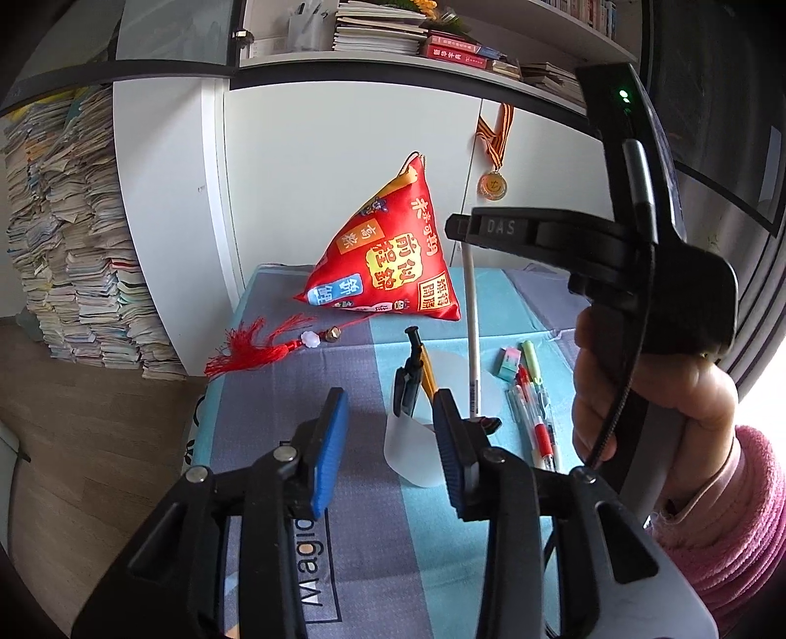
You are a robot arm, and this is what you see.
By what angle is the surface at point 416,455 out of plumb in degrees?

0 deg

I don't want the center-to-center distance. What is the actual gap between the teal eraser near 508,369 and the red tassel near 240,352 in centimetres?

22 cm

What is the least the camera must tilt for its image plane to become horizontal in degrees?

50 deg

